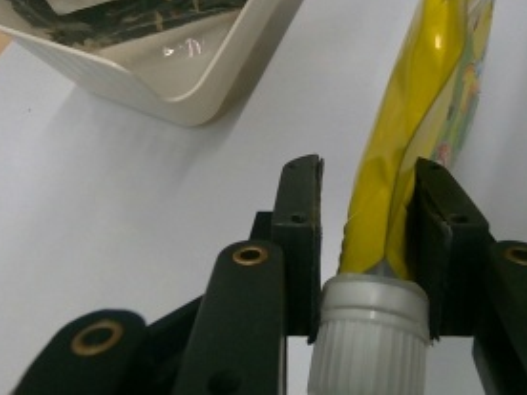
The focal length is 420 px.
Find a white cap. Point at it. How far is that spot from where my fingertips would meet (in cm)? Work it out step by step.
Where the fingertips would meet: pixel (352, 193), depth ≈ 11.4 cm
White cap: pixel (369, 357), depth ≈ 7.0 cm
Ahead = object depth - fingertip depth = 7.0 - 11.4 = -4.4 cm
Right of the fingertips ≈ -0.1 cm
Down from the fingertips ≈ 2.5 cm
Distance = √(ahead² + right² + down²) = √((-4.4)² + (-0.1)² + 2.5²) = 5.1 cm
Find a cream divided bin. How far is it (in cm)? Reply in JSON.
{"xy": [167, 73], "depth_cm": 32.5}
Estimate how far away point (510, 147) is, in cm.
28.1
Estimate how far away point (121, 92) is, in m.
0.281
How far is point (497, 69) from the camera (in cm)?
30.4
